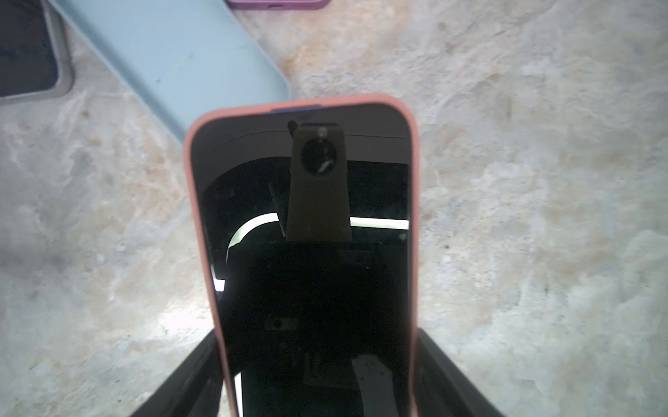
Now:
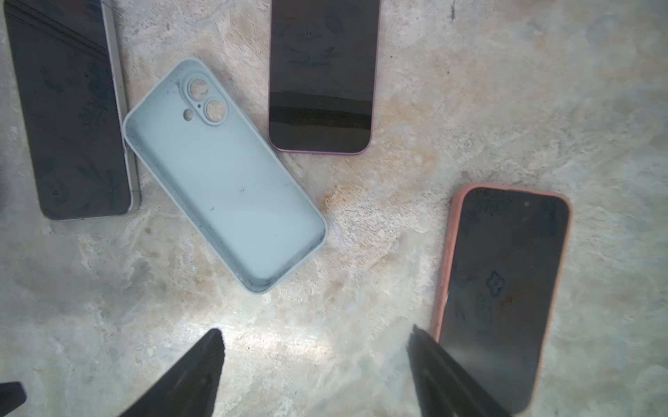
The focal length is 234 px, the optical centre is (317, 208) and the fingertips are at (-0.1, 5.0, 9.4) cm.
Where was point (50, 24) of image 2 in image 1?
out of view
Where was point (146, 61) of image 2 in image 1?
out of view
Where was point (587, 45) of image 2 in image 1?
out of view
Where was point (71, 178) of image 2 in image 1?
out of view
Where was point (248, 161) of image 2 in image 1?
[196, 22]
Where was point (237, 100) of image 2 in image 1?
out of view
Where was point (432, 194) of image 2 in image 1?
[406, 51]
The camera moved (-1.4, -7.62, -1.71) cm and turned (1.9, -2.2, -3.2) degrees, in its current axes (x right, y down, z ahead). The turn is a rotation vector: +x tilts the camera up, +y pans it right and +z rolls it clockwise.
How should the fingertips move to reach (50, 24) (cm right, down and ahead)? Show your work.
In image 1: out of view, so can't triangulate
Depth by eye ≈ 15.9 cm
Right of the camera ≈ -18.2 cm
Down from the camera ≈ -11.9 cm
From the fingertips = (right, down, depth) - fingertips = (-18.2, -11.9, 15.9) - (-0.1, 5.0, 9.4) = (-18.1, -16.9, 6.5) cm
Would the fingertips close on that exact spot? no
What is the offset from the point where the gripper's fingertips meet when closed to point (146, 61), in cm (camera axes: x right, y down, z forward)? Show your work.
In image 1: out of view, so can't triangulate
Depth by eye ≈ 16.8 cm
Right of the camera ≈ -12.2 cm
Down from the camera ≈ -10.0 cm
From the fingertips = (right, down, depth) - fingertips = (-12.2, -10.0, 16.8) - (-0.1, 5.0, 9.4) = (-12.1, -15.0, 7.4) cm
Would the fingertips close on that exact spot? no
